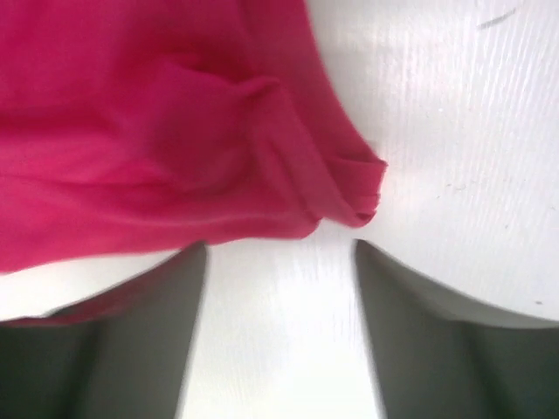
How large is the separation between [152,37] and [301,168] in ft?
0.305

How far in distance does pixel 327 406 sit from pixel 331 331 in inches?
3.36

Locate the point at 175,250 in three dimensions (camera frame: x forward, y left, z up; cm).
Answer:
(21.7, 6.8, -2.6)

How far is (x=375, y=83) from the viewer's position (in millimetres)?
166

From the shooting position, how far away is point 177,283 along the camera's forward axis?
0.364ft

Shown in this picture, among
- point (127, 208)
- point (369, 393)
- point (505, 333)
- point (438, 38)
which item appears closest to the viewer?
point (505, 333)

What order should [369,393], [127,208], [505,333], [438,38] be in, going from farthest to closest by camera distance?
[369,393]
[127,208]
[438,38]
[505,333]

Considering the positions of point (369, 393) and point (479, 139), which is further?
point (369, 393)

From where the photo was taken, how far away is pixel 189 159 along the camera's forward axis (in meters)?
0.174

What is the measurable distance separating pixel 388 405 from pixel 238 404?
8.31 inches

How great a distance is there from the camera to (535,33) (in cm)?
15.6

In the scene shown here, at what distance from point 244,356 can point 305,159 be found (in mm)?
160

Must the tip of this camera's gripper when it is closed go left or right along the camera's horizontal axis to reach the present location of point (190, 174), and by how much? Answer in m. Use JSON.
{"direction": "left", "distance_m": 0.046}

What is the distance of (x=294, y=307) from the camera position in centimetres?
22.9

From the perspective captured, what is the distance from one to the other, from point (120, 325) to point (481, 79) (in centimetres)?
18.1

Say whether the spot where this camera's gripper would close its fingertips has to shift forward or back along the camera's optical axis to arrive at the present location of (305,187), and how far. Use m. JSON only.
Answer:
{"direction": "forward", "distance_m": 0.035}

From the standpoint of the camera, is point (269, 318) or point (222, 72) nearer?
point (222, 72)

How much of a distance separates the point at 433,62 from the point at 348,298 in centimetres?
14.5

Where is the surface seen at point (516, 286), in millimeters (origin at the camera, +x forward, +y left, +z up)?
(215, -147, -49)

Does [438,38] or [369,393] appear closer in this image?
[438,38]

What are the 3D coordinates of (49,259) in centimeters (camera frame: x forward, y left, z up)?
(21.0, 14.5, -3.2)

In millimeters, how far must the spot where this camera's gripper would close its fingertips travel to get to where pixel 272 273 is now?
72

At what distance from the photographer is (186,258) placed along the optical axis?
124 millimetres

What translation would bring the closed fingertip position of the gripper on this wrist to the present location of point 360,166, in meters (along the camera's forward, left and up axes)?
(0.032, -0.042, 0.040)

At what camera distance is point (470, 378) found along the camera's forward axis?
60 millimetres

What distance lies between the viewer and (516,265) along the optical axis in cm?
20.9

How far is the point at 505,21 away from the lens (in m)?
0.154
